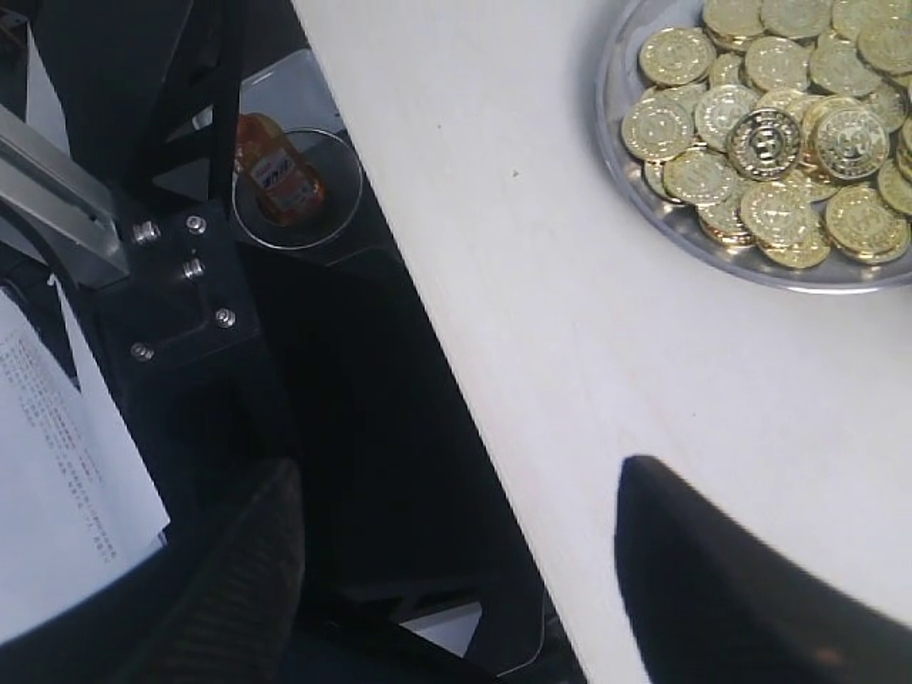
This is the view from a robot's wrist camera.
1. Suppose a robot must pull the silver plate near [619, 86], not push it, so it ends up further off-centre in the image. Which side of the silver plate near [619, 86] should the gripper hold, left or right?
Right.
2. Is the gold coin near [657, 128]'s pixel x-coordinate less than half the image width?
No.
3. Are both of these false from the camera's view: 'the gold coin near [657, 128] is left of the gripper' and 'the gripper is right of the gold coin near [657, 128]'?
Yes.
